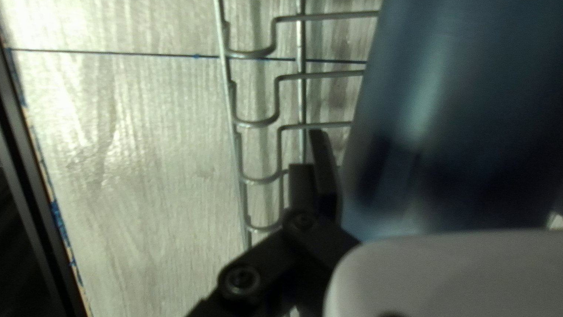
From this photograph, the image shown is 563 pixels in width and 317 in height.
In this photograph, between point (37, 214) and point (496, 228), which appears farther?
point (37, 214)

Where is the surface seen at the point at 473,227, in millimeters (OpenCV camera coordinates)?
(62, 22, 130)

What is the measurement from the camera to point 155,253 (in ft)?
0.86

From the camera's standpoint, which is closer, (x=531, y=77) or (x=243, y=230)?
(x=531, y=77)

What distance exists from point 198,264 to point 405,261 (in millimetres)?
210

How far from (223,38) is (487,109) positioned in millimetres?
117

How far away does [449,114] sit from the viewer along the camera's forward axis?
0.12 m

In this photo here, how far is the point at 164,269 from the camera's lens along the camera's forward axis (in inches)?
10.66

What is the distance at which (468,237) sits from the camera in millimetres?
85

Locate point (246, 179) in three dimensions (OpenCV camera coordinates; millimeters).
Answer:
(-20, 12, 232)

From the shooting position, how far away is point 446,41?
0.12m

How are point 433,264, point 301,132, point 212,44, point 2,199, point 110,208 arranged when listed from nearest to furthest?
point 433,264 < point 212,44 < point 301,132 < point 110,208 < point 2,199

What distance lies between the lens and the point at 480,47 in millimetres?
114

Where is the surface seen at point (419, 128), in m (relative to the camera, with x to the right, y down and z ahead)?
(0.044, -0.010, 0.127)

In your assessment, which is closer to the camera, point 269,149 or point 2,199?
point 269,149

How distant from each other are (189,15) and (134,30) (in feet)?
0.09

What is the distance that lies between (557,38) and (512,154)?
0.114 feet

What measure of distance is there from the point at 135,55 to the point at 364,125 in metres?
0.12

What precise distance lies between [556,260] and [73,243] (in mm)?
260

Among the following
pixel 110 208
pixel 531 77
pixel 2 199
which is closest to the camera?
pixel 531 77

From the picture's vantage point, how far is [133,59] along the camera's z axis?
0.19m

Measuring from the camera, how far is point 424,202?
0.13 m

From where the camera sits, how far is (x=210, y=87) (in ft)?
0.65
